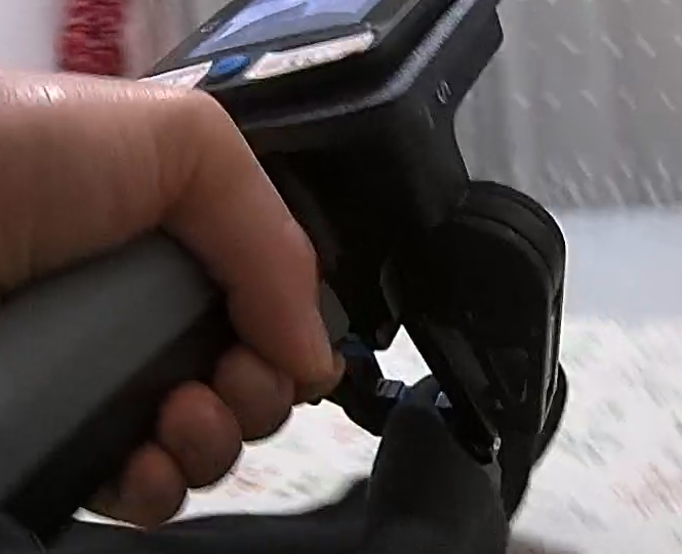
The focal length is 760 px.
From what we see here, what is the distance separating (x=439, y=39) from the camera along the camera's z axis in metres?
0.189

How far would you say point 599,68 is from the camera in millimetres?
2275

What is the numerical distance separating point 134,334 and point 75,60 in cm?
261.3

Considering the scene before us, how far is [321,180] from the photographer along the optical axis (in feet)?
0.621

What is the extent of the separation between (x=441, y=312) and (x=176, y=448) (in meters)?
0.082

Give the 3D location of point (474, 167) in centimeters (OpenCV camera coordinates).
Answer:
(42.3, -36.0, 242.0)

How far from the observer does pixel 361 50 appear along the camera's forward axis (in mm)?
175

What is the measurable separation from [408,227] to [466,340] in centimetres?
3.8

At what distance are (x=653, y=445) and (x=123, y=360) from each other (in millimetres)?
358

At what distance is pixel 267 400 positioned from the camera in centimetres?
17.6

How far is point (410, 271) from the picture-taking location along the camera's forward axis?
20.3cm

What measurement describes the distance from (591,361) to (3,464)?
51.9cm

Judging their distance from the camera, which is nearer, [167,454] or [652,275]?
[167,454]

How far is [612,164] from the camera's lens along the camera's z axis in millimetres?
2319

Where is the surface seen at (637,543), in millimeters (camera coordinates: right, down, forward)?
(139, 122, 320)

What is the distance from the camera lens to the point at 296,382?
180mm

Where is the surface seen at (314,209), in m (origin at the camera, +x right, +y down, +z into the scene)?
(-0.007, -0.017, 0.195)

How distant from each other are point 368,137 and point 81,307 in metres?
0.076

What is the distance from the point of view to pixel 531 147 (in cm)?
237.1

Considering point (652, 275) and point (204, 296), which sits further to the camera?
point (652, 275)
